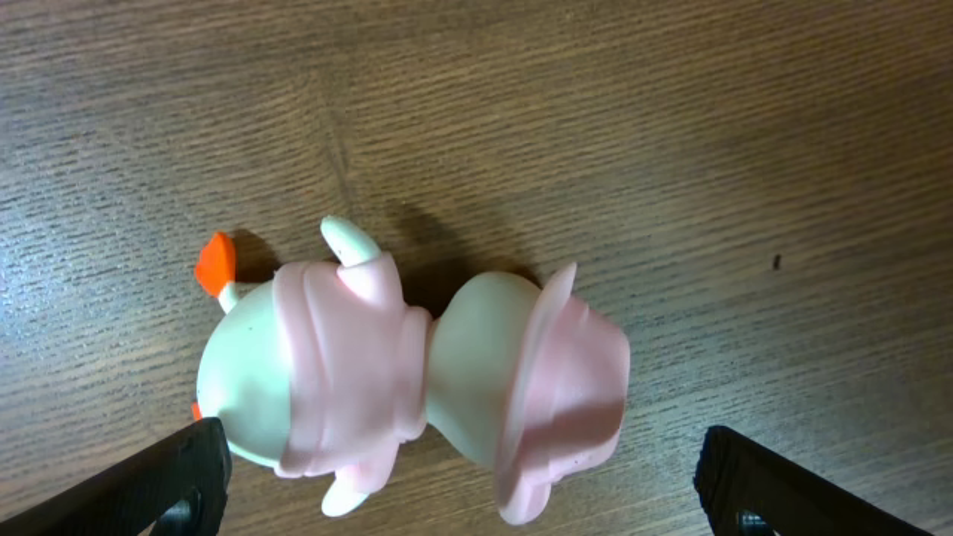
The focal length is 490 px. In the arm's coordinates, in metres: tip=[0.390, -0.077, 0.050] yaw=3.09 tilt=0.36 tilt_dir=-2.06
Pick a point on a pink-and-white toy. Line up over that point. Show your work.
Pink-and-white toy: at (332, 369)
Where the gripper would land: (460, 411)
Offset right in the image ≈ -0.029 m
Offset up in the image ≈ 0.011 m
Image right, in the arm's axes = (cos(yaw), sin(yaw)) = (cos(3.09), sin(3.09)) = (-0.999, 0.052)
Image up, in the arm's axes = (-sin(yaw), cos(yaw)) = (-0.052, -0.999)
Move = offset right × image right + offset up × image up = -0.029 × (-0.999, 0.052) + 0.011 × (-0.052, -0.999) = (0.028, -0.012) m
Target = tip + move = (0.390, -0.077) + (0.028, -0.012) = (0.418, -0.089) m
Distance to move = √(0.028² + (-0.012)²) = 0.030 m
Lined up to begin with (within 0.02 m)? 0.030 ≥ 0.02, so no
